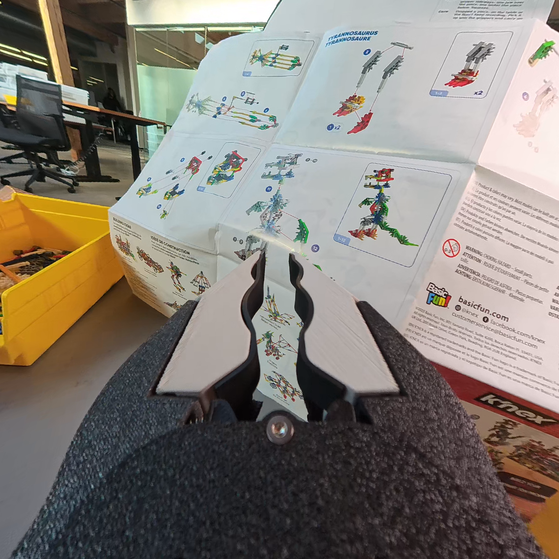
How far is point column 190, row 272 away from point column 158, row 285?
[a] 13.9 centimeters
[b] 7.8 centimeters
[b] 7.8 centimeters
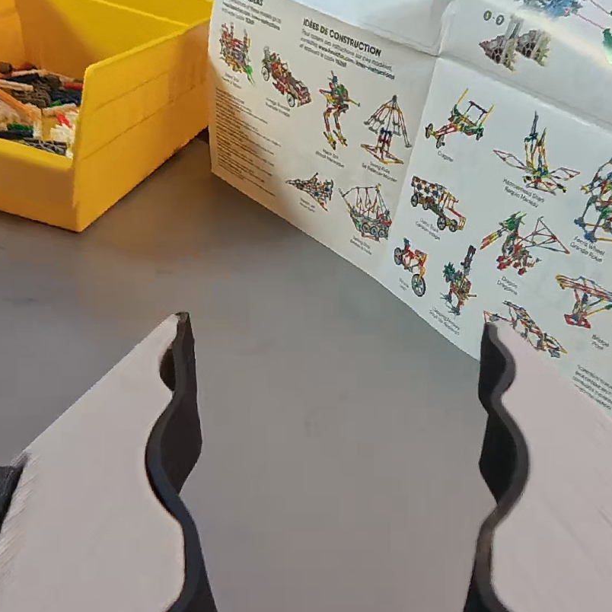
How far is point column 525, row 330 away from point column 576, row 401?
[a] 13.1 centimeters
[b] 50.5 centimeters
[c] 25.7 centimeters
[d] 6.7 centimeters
[c] 25.7 centimeters
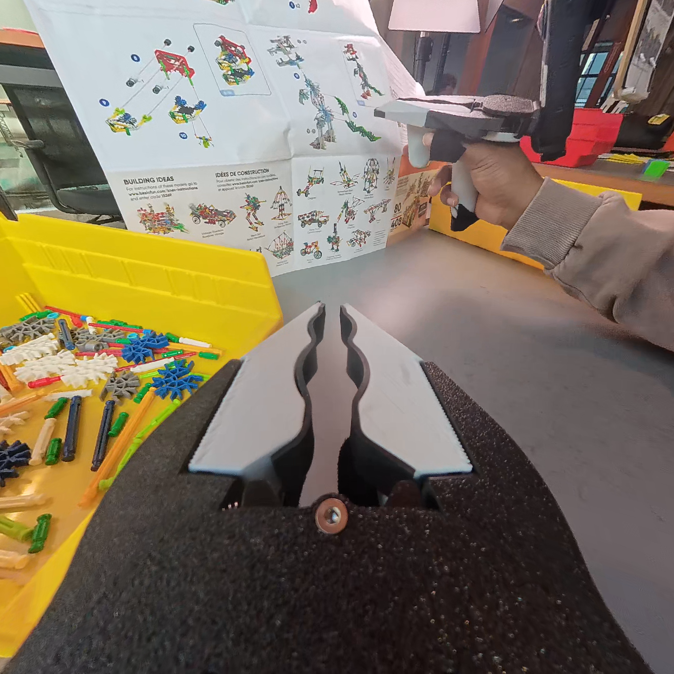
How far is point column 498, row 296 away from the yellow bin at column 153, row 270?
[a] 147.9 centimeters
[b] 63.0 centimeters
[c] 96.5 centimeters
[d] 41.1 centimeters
[d] 41.1 centimeters
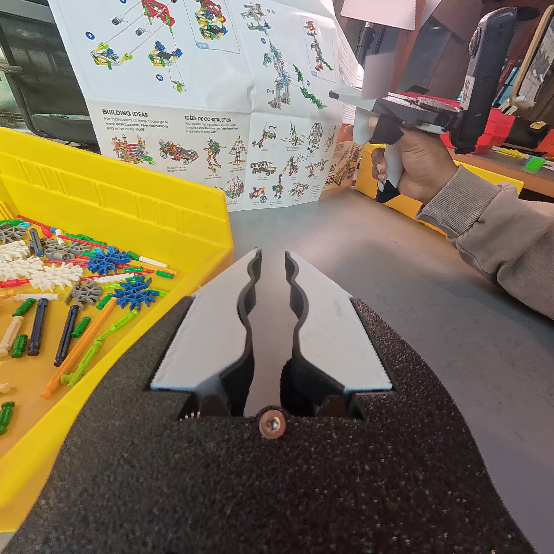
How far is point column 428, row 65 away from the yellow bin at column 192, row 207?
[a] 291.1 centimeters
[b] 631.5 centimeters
[b] 631.5 centimeters
